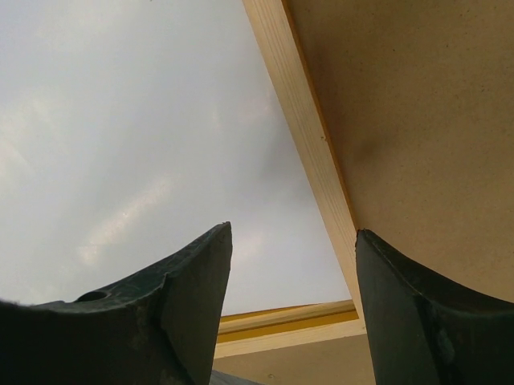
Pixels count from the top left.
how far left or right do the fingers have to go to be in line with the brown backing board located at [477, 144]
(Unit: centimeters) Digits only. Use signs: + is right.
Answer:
9.7
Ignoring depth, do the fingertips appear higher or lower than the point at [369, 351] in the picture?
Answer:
higher
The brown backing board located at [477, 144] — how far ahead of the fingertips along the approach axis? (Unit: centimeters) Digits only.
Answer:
5.2
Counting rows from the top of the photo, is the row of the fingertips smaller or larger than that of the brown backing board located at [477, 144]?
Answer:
larger
